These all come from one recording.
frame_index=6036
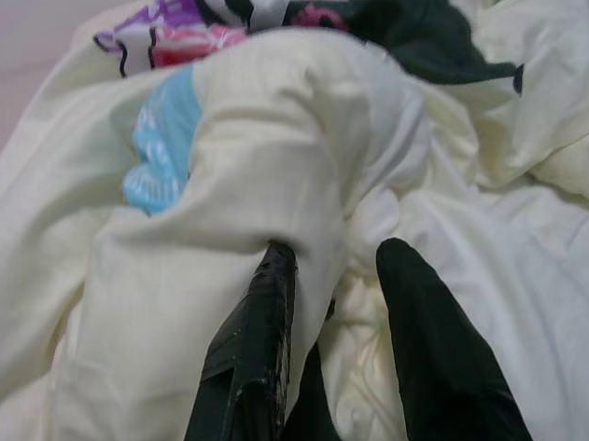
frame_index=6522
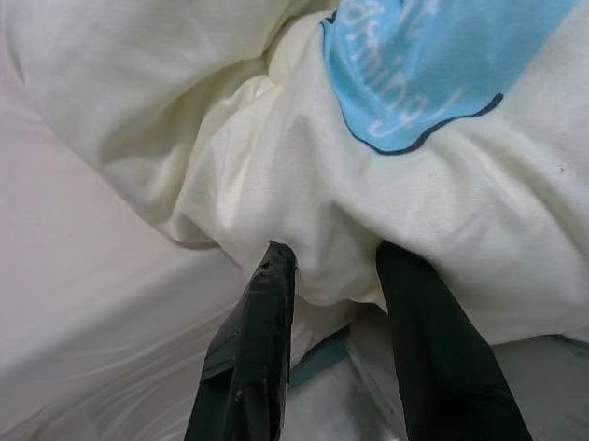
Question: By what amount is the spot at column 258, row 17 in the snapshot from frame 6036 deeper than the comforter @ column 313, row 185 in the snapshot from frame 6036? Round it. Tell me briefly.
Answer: The spot at column 258, row 17 in the snapshot from frame 6036 is farther by 0.09 m.

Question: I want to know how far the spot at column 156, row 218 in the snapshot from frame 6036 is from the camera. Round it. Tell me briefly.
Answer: Around 0.11 m.

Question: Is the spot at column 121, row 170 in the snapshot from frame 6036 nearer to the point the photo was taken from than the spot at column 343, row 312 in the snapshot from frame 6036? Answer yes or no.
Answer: no

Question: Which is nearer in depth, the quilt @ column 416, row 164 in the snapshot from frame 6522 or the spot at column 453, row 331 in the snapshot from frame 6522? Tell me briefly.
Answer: The spot at column 453, row 331 in the snapshot from frame 6522 is the nearer one.

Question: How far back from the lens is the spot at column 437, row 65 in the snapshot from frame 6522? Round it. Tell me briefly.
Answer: Approximately 0.09 m.

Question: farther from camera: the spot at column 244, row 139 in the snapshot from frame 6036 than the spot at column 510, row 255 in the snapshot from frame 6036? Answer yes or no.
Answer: no

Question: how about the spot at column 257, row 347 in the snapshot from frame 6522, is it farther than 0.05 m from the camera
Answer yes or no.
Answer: yes

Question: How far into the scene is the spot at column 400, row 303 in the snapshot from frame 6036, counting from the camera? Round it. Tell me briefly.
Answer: 0.09 m, roughly.

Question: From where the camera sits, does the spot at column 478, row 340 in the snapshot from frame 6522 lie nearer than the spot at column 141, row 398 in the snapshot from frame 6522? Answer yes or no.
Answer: yes

